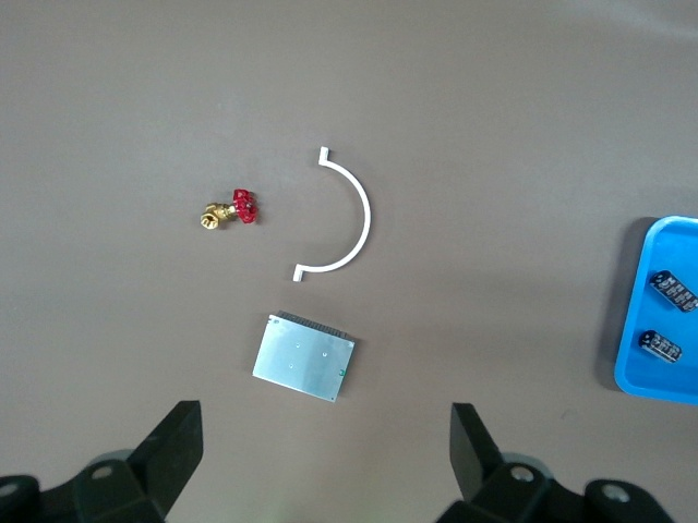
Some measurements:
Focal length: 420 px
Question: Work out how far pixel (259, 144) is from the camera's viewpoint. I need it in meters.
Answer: Pixel (259, 144) sits about 0.62m away.

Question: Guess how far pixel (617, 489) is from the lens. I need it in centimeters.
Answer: 10cm, roughly.

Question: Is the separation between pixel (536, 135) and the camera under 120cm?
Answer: Yes.

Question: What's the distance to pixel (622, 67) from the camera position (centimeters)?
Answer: Looks like 58cm.

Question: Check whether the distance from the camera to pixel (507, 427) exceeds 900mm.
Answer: No.

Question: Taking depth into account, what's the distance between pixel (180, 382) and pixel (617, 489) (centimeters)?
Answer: Looks like 68cm.

